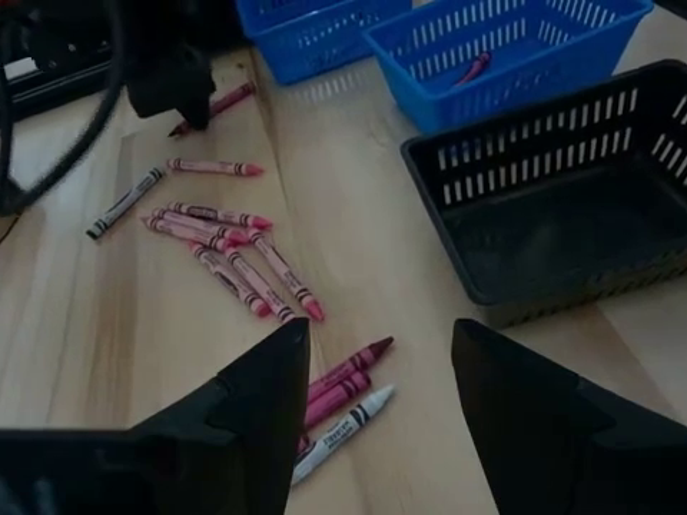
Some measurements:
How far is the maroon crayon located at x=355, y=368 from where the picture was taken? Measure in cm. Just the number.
22.9
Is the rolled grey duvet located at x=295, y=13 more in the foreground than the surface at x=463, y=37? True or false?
Can't see any rolled grey duvet
